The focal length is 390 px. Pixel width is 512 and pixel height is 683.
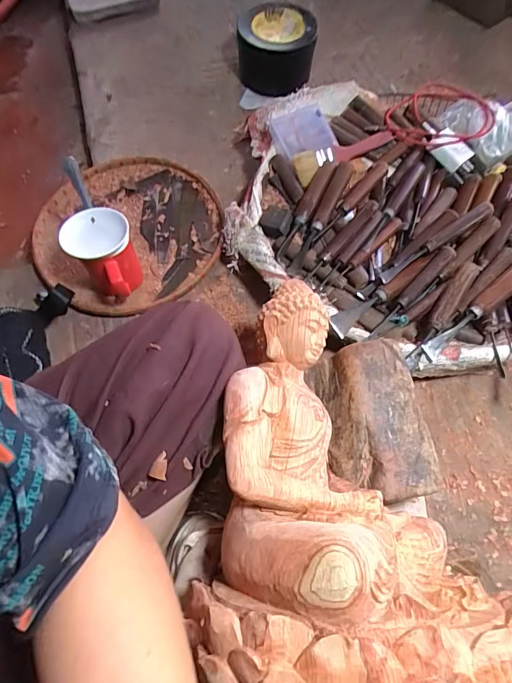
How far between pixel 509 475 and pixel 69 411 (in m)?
0.491

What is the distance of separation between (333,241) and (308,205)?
0.063m

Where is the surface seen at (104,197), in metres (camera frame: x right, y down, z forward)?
(-0.272, -0.258, 0.705)

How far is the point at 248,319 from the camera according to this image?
572 mm

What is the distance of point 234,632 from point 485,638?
0.450 feet

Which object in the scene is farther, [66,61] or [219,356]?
[66,61]

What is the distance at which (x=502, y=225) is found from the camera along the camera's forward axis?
1.806 ft

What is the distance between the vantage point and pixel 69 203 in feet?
2.285

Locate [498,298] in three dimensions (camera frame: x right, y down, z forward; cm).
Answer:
(30.0, -5.3, 48.6)

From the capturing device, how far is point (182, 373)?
33.0 centimetres

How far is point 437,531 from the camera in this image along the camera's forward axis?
13.65 inches

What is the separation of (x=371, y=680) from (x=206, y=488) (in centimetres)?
30.0

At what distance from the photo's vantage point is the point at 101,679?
16.7cm

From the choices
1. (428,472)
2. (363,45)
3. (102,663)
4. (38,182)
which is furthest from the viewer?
(363,45)

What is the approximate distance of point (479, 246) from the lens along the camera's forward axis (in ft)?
1.766

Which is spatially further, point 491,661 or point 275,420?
point 275,420

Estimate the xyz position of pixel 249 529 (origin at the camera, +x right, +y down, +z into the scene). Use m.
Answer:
(-0.004, 0.133, 0.280)

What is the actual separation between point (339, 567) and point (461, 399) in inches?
15.14

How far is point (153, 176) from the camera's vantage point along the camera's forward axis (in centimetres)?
73.0

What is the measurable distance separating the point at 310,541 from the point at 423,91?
0.790 meters

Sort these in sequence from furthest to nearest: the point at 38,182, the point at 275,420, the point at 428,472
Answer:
the point at 38,182
the point at 428,472
the point at 275,420

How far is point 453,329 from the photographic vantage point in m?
0.479

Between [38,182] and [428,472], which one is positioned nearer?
[428,472]
